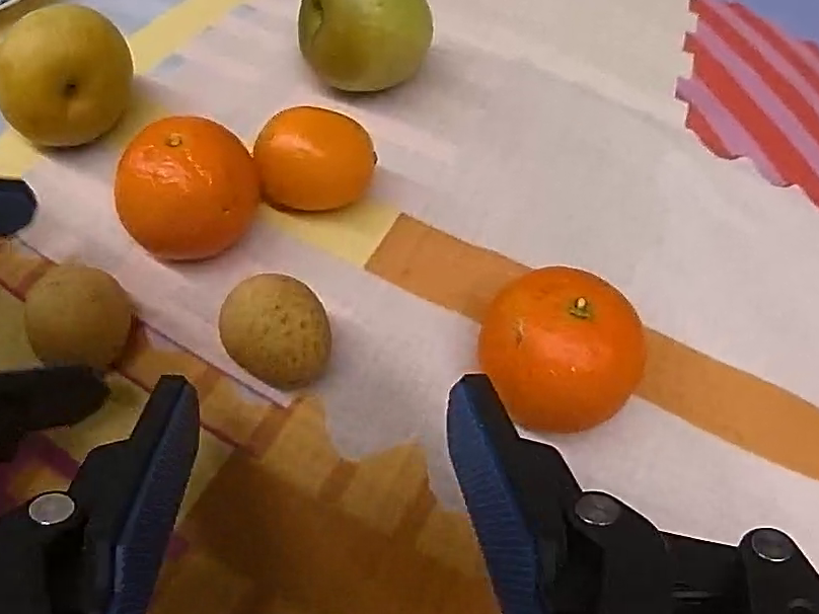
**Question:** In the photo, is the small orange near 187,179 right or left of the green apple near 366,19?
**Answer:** left

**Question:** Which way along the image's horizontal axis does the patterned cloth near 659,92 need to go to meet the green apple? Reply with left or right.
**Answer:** left

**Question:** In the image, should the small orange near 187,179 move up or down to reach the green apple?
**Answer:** up

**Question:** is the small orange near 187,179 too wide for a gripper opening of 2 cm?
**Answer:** yes

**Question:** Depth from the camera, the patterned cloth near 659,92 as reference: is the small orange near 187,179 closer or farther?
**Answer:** closer

